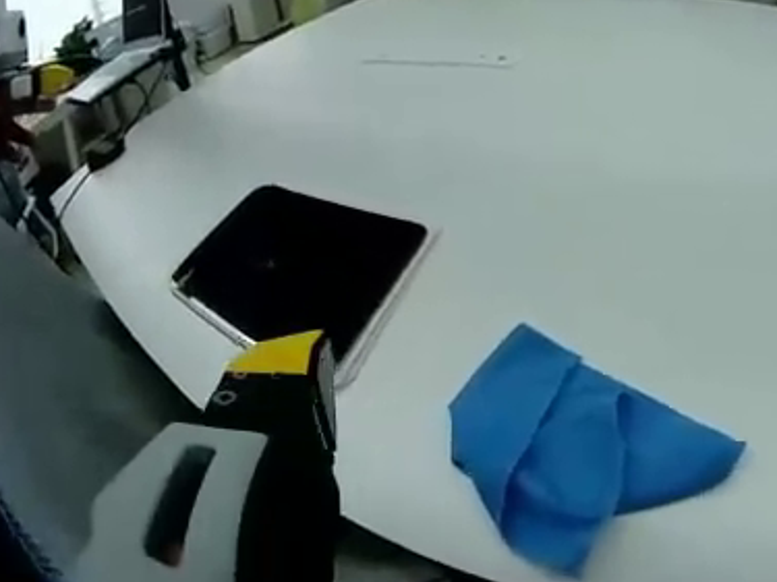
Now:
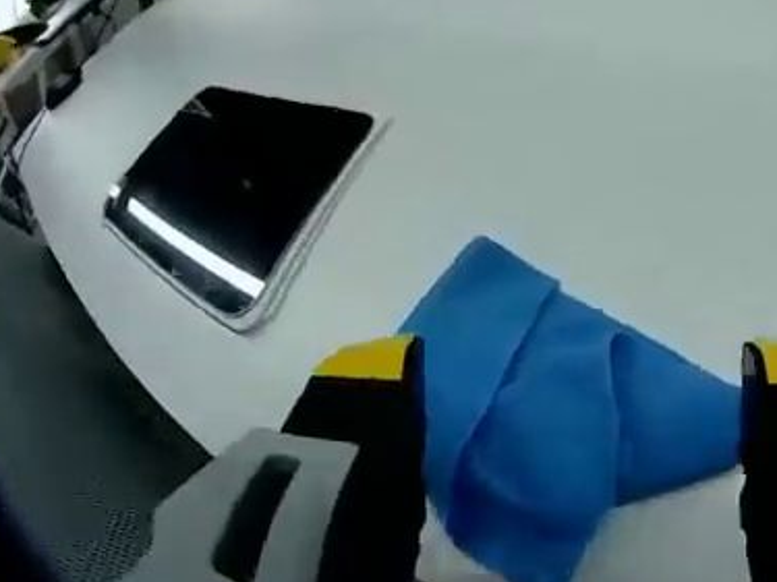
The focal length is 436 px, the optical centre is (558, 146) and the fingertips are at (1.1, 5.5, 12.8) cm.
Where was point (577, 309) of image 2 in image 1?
[594, 375]
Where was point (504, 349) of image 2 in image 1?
[541, 402]
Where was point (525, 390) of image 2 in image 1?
[556, 429]
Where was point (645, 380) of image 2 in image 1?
[643, 424]
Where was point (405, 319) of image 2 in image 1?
[465, 385]
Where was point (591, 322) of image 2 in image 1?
[604, 384]
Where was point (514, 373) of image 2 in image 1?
[549, 418]
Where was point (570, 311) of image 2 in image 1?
[589, 376]
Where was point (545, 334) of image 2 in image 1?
[571, 391]
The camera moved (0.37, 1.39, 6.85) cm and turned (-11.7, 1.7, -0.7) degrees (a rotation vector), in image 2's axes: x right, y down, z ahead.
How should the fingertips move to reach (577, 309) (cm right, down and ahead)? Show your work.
In image 1: (594, 375)
Lens distortion: too large to triangulate
Estimated depth ≈ 16.5 cm
Right of the camera ≈ 0.7 cm
Down from the camera ≈ 6.5 cm
Offset = (right, down, depth) - fingertips = (0.7, 6.5, 16.5) - (1.1, 5.5, 12.8) = (-0.4, 1.0, 3.7) cm
Between the fingers? no
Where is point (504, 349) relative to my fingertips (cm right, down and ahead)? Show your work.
In image 1: (541, 402)
Lens distortion: too large to triangulate
Estimated depth ≈ 14.9 cm
Right of the camera ≈ -2.0 cm
Down from the camera ≈ 7.5 cm
Offset = (right, down, depth) - fingertips = (-2.0, 7.5, 14.9) - (1.1, 5.5, 12.8) = (-3.1, 2.0, 2.1) cm
Between the fingers? no
